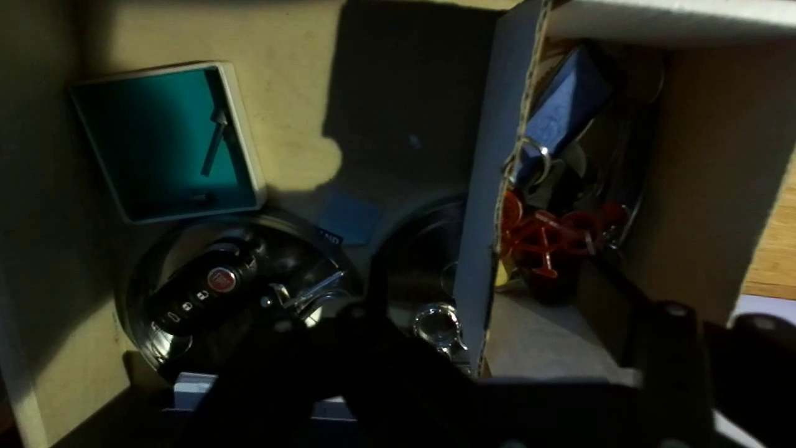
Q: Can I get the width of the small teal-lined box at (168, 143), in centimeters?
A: 7.4 centimeters
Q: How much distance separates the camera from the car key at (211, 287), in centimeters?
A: 24.3 centimeters
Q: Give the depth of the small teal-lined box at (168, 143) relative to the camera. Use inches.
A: 8.8 inches
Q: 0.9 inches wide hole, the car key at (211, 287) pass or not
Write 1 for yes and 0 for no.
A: 0
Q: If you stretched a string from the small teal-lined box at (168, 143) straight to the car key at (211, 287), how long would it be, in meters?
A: 0.077 meters
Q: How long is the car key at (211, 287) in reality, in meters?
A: 0.076 meters
